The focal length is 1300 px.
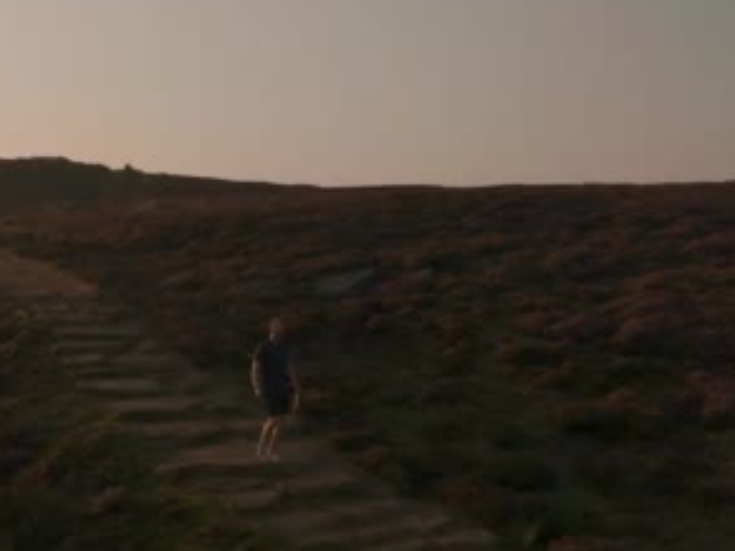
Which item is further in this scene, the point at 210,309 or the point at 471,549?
the point at 210,309

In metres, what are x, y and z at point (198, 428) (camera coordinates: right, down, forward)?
(-2.74, 2.47, 21.05)

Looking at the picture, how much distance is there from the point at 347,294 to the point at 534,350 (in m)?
7.44

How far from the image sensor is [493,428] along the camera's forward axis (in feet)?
68.3

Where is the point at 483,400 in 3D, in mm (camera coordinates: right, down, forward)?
(1952, 2115, 22427)

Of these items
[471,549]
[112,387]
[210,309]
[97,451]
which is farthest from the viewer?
[210,309]

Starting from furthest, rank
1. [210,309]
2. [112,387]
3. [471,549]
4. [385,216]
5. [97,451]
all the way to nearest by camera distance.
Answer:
1. [385,216]
2. [210,309]
3. [112,387]
4. [97,451]
5. [471,549]

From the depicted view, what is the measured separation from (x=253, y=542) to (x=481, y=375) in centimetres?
884

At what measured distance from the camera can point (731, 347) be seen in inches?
963

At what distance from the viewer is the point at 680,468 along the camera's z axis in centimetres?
1875

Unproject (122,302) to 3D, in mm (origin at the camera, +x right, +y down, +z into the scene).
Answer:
(-6036, 658, 31828)

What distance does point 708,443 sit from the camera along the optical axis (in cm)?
1992

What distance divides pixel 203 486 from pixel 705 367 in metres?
9.87

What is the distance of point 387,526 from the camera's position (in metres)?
16.7

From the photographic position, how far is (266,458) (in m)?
19.2

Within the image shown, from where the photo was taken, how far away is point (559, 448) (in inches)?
785

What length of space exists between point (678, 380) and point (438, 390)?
4.10 metres

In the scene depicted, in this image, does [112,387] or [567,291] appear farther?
[567,291]

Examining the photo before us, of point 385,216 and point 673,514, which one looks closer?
point 673,514

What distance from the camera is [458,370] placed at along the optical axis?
79.9ft

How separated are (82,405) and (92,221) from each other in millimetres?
25562

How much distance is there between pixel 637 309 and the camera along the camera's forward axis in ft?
89.5

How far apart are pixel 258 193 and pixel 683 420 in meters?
44.6
